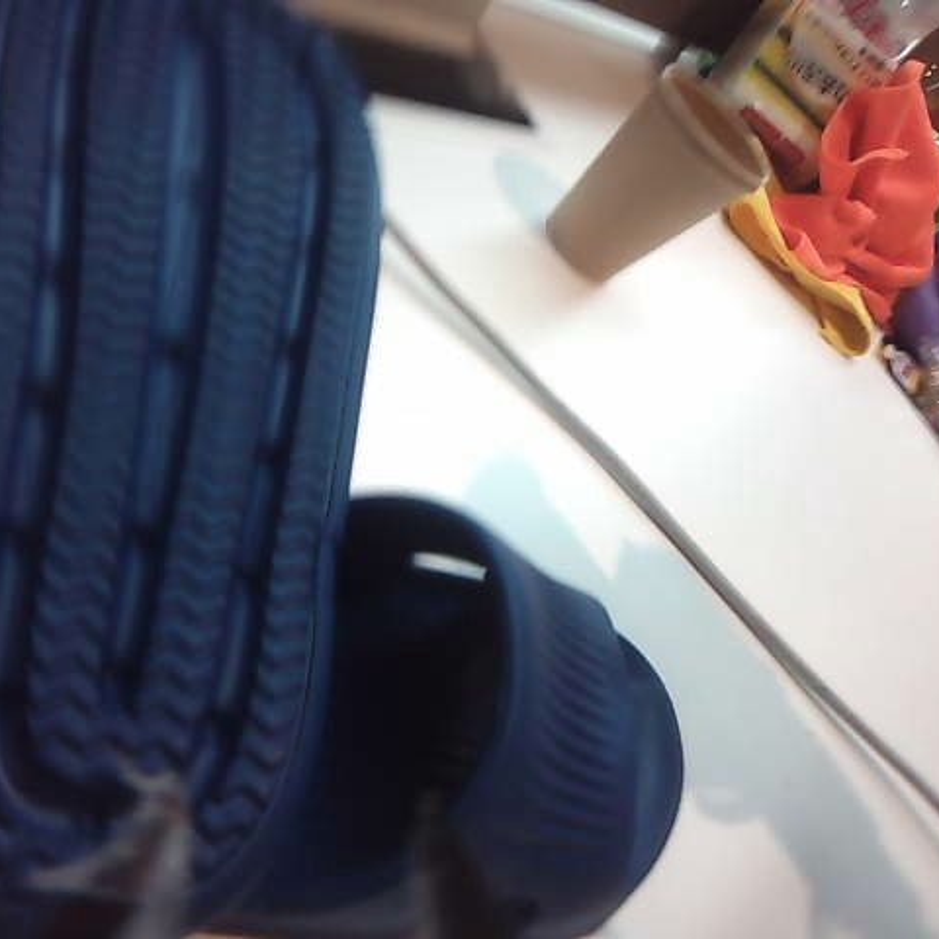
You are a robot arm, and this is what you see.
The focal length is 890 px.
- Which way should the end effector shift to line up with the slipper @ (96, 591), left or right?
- Left, no doubt.
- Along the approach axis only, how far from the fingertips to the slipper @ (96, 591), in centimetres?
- Estimated 7.6 centimetres.
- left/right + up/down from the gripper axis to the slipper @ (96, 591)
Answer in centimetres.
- The gripper should go 4.8 centimetres to the left and 2.6 centimetres down.
